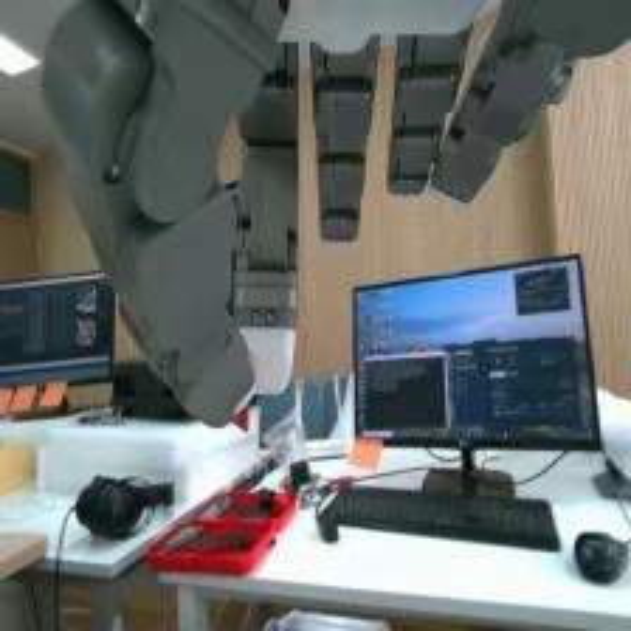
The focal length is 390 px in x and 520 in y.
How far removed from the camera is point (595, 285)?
2.161 m

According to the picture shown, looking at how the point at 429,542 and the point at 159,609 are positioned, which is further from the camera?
the point at 159,609

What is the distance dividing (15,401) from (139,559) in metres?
0.996

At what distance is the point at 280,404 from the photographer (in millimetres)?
2621

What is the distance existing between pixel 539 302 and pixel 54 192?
4348 mm

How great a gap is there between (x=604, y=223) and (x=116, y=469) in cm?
254.2

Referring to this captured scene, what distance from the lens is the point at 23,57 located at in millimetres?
2823

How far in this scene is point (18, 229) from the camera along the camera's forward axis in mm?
3725

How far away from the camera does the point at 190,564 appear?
653 millimetres

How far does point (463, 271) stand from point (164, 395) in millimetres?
909

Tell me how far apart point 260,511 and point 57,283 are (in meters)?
1.169

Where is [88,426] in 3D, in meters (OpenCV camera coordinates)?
(-0.696, 0.256, 1.154)

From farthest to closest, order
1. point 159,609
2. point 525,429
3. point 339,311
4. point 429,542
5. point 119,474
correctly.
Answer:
point 339,311 → point 159,609 → point 119,474 → point 525,429 → point 429,542

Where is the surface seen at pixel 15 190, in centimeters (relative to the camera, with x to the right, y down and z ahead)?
(-299.5, -92.2, 376.8)

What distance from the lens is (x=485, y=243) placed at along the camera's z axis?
8.262ft

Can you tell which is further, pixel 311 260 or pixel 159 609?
pixel 311 260

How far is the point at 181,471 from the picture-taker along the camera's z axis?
3.206 feet

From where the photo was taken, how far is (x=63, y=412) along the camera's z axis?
143.6cm

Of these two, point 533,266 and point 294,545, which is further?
point 533,266

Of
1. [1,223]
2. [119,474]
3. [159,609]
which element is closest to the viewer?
[119,474]

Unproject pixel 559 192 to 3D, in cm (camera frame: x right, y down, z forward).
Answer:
(140.5, -53.7, 224.6)

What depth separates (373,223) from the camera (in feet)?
9.006

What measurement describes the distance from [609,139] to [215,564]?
8.645 feet
